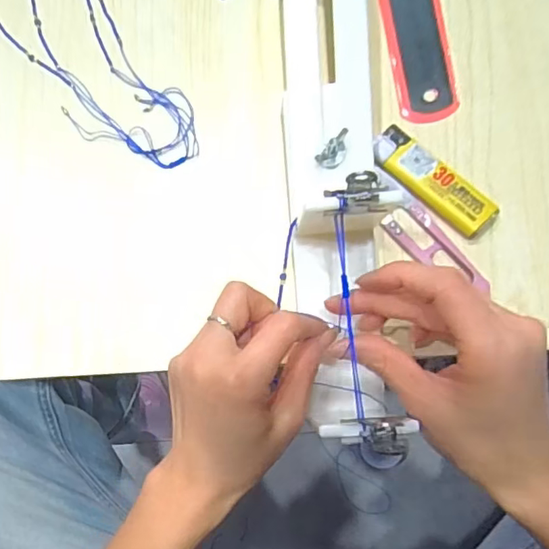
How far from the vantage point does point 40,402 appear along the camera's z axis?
1.247 ft

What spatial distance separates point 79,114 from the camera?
0.362 meters

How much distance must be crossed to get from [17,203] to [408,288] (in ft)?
0.842

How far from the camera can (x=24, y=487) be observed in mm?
345

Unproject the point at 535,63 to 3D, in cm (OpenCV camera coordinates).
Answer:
(14.5, -11.8, 38.5)

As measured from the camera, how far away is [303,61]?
1.149 feet

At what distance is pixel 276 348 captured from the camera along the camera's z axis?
0.259 metres

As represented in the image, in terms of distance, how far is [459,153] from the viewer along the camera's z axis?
0.368 m

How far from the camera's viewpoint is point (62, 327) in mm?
325

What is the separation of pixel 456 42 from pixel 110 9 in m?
0.226

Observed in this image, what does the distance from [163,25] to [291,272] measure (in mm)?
194

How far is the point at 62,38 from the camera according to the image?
0.378 m

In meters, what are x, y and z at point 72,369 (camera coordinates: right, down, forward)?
(-0.136, 0.063, 0.321)

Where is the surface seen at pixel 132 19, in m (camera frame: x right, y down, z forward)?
(-0.104, -0.170, 0.384)

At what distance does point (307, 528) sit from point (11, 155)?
65.9 centimetres

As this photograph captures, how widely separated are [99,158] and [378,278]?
0.675 ft

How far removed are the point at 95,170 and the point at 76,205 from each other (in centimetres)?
2.7

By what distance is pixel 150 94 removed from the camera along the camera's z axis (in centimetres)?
36.9
